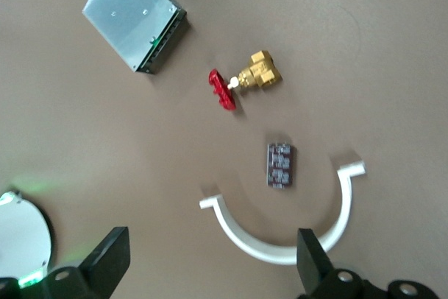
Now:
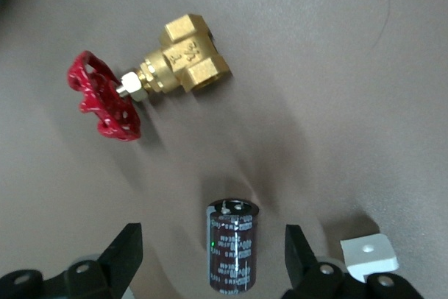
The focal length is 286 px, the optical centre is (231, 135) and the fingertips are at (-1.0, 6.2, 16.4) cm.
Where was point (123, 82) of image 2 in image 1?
[230, 82]
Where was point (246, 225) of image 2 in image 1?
[287, 151]
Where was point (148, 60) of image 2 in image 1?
[242, 71]
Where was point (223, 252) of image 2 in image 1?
[274, 164]
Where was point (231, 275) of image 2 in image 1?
[278, 176]
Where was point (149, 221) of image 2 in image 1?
[236, 155]
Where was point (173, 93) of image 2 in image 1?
[253, 88]
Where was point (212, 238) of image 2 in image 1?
[269, 158]
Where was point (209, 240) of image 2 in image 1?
[268, 161]
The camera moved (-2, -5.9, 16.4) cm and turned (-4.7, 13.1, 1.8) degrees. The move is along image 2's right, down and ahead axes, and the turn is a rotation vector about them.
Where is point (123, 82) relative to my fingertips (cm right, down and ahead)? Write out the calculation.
In image 1: (230, 82)
Lens distortion: small
With the camera's turn undone = (230, 82) rotated by (4.7, -13.1, -1.8) degrees = (161, 56)
Shift in x = 161 - 123 = 38 px
Pixels from centre = 161 - 231 = -70 px
Depth = (focal length × move right - pixels from centre × move ahead) / shift = (286 × (-2) - (-70) × 16.4) / 38 = (-572 - (-1148)) / 38 = 576 / 38 = 15.2 cm
Right of the camera = (x - centre x) × depth / focal length = (123 - 231) × 15.2 / 286 = -5.7 cm
Down from the camera = (y - centre y) × depth / focal length = (82 - 135) × 15.2 / 286 = -2.8 cm
From the fingertips = (right, down, depth) - fingertips = (-5.7, -2.8, 15.2) - (-1.0, 6.2, 16.4) = (-4.7, -9.0, -1.2) cm
Between the fingers? no
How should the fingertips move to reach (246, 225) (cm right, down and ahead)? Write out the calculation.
In image 1: (287, 151)
Lens distortion: small
With the camera's turn undone = (287, 151) rotated by (4.7, -13.1, -1.8) degrees = (221, 127)
Shift in y = 127 - 225 = -98 px
Pixels from centre = 127 - 135 = -8 px
Depth = (focal length × move down - pixels from centre × move ahead) / shift = (286 × (-5.9) - (-8) × 16.4) / (-98) = (-1687.4 - (-131.2)) / (-98) = -1556.2 / (-98) = 15.9 cm
Right of the camera = (x - centre x) × depth / focal length = (246 - 231) × 15.9 / 286 = 0.8 cm
Down from the camera = (y - centre y) × depth / focal length = (225 - 135) × 15.9 / 286 = 5.0 cm
From the fingertips = (right, down, depth) - fingertips = (0.8, 5.0, 15.9) - (-1.0, 6.2, 16.4) = (1.8, -1.2, -0.5) cm
Between the fingers? maybe
